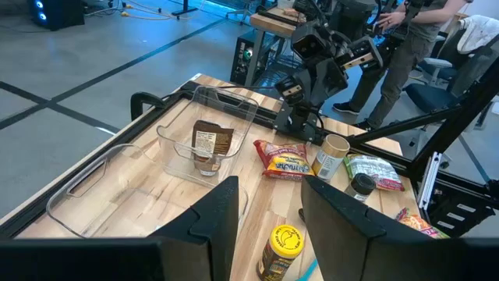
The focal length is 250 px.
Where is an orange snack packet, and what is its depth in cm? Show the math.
Location: (283, 157)
Endpoints: (281, 179), (285, 144)
Span in the image = sqrt((285 - 281)^2 + (179 - 144)^2) = 35 px
Real span: about 8.9 cm
Distance = focal length * real span / span in the image = 250 * 8.9 / 35 = 63.6 cm
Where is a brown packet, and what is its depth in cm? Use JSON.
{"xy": [212, 136], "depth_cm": 52.3}
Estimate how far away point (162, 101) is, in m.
0.717
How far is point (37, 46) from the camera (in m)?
2.713
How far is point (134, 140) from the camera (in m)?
0.618
